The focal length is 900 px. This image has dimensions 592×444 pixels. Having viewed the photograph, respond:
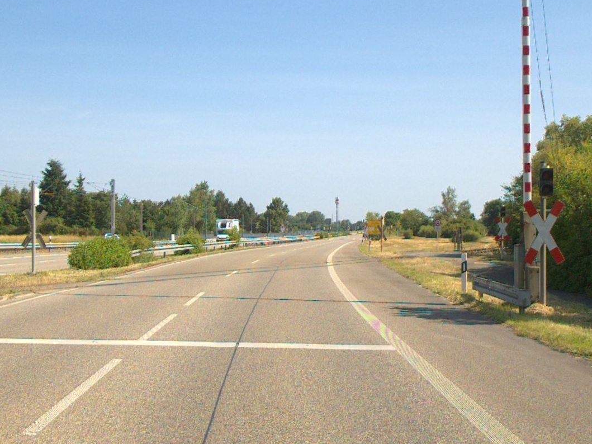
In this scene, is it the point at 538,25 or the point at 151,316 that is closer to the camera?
the point at 151,316

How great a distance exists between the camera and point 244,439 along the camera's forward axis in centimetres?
673

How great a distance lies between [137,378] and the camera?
937 centimetres

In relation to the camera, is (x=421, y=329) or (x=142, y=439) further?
(x=421, y=329)

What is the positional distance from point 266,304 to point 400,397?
34.8ft

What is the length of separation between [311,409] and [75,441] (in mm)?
2243

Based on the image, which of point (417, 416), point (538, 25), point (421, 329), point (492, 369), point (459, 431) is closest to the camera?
point (459, 431)

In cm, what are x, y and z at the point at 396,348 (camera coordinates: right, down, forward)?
(135, 162, 1222)

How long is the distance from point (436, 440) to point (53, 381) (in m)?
4.15

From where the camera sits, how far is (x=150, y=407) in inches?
313

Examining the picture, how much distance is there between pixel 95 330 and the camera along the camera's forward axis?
45.6 ft

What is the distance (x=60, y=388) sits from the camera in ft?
28.5

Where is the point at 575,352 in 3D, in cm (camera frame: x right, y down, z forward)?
(372, 165, 1209)

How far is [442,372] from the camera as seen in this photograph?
10.2m

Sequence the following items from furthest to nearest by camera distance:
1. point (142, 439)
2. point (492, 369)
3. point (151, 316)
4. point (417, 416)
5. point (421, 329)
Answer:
point (151, 316), point (421, 329), point (492, 369), point (417, 416), point (142, 439)

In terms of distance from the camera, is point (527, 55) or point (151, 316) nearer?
point (151, 316)

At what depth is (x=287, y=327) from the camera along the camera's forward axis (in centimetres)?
1457

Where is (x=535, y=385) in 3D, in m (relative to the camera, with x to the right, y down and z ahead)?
(2.50, 1.62, 9.46)

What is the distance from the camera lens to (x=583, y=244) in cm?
2887

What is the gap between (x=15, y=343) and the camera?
40.0 feet

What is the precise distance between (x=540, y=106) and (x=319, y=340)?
897cm

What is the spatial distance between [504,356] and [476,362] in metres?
0.80

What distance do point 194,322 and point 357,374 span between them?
571 centimetres
